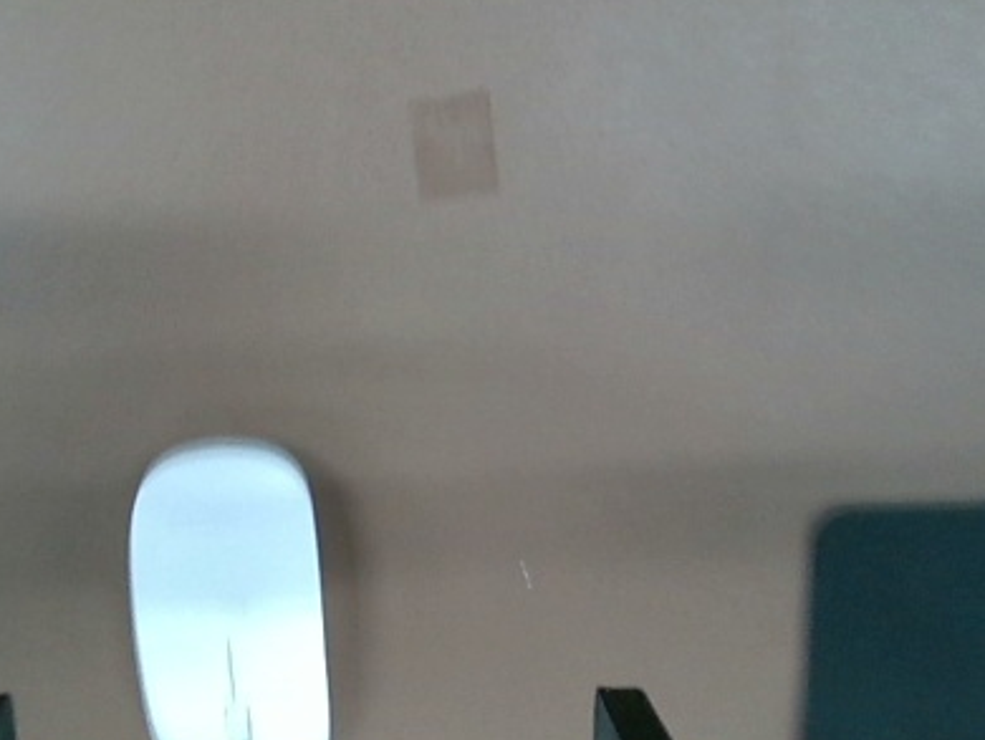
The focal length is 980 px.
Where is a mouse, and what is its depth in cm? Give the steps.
Position in the image: (226, 592)
Opposite edges: (135, 623), (321, 609)
Apparent span = sqrt((321 - 135)^2 + (623 - 609)^2) = 187 px
Real span: about 5.8 cm
Depth = focal length * real span / apparent span = 980 * 5.8 / 187 = 30.4 cm
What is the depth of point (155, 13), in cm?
28.5
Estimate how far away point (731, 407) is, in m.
0.304
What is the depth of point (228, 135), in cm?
29.2
